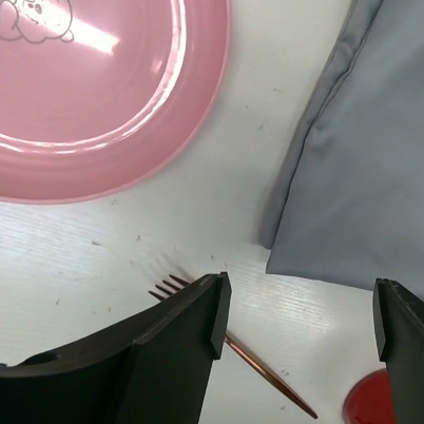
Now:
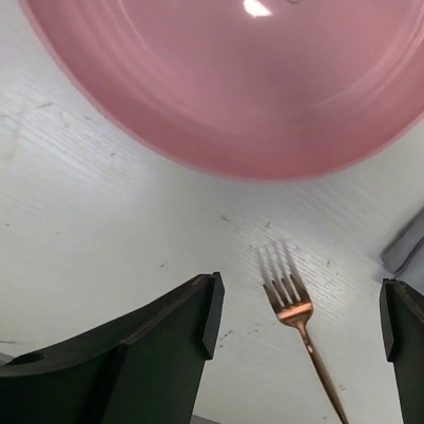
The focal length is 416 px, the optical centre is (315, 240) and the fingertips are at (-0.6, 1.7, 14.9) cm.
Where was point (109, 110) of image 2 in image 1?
out of view
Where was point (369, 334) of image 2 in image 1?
[288, 316]
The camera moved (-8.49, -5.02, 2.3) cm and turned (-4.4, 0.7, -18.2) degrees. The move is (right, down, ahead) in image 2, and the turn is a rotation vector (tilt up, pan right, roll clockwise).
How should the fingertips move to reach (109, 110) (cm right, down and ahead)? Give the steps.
In image 1: out of view, so can't triangulate
Estimated depth ~ 17.7 cm
Right of the camera ~ -8.9 cm
Down from the camera ~ -5.6 cm
From the fingertips = (right, down, depth) - fingertips = (-8.9, -5.6, 17.7) - (-0.6, 1.7, 14.9) = (-8.3, -7.3, 2.8) cm
Between the fingers? no
